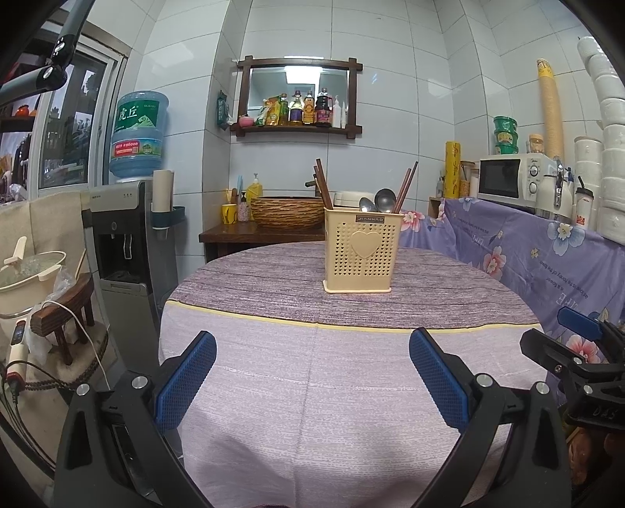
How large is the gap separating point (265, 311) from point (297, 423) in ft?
0.705

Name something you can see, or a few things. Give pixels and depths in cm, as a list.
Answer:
- round table (313, 375): 24.1 cm
- cream utensil holder (362, 256): 43.1 cm

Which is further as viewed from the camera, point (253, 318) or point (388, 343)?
point (253, 318)

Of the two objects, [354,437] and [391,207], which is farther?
[391,207]

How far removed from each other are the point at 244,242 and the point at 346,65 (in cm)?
124.3

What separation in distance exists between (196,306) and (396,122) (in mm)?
1509

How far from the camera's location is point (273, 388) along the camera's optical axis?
0.723ft

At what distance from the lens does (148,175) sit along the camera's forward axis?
0.810m

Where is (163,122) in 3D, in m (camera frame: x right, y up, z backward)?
(-0.676, 0.635, -0.791)

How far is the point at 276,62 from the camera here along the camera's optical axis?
1.083m

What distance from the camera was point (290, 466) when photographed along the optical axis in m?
0.135

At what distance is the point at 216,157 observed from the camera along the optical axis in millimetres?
1090

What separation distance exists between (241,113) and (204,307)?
130.2 centimetres

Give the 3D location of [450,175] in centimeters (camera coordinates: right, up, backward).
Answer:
(81.0, 51.2, -118.4)

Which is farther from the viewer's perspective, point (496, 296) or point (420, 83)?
point (420, 83)

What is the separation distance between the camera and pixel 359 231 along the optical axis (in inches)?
16.31

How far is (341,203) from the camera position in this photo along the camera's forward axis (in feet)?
3.182

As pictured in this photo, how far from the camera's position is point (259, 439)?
158 millimetres
